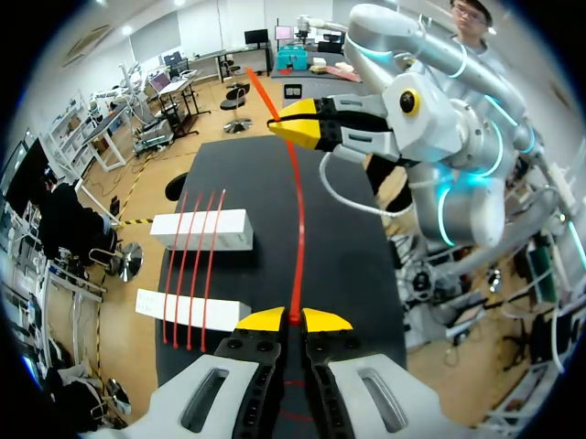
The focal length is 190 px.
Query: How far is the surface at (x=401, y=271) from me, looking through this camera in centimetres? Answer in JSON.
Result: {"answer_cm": 114.0}
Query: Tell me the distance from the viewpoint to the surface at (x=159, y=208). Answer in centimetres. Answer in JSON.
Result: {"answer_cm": 154.5}
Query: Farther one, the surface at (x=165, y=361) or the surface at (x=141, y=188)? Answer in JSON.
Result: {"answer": "surface at (x=141, y=188)"}
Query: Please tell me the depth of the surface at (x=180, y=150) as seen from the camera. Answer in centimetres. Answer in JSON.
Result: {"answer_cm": 198.5}
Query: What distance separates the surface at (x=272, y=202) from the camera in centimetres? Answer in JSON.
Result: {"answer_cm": 60.2}
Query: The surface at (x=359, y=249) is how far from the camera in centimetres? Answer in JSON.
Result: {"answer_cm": 53.0}
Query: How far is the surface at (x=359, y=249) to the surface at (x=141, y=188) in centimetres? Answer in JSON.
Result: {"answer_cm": 234.0}
